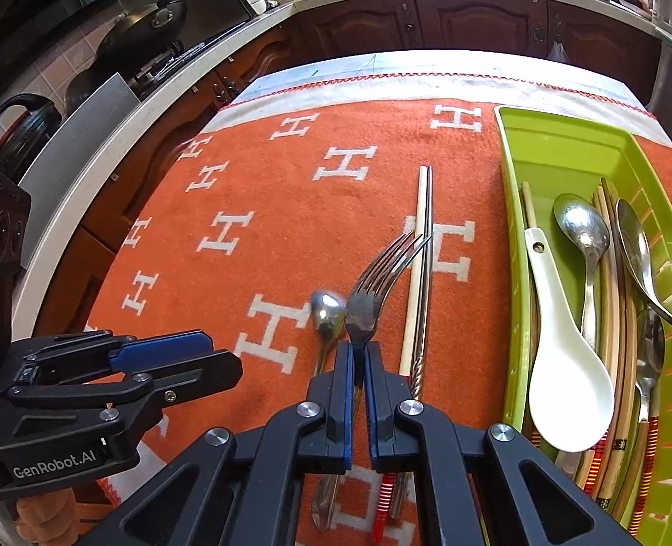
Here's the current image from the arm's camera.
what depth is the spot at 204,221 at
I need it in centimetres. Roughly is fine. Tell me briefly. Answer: The camera sees the spot at 204,221 at a depth of 26 centimeters.
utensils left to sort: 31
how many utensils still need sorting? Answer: 31 utensils
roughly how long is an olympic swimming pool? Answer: 50 metres
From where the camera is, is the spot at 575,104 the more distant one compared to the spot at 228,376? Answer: Yes.
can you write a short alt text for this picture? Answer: a gripper holds a fork over an orange cloth patterned with h shapes, beside a green tray of cutlery.
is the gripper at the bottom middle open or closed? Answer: it's closed, with a fork held between its jaws.
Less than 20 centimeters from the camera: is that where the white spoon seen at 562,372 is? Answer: Yes.
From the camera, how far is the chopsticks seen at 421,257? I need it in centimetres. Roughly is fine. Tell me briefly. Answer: Looking through the camera, the chopsticks seen at 421,257 is about 17 centimeters away.
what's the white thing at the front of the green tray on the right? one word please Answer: spoon
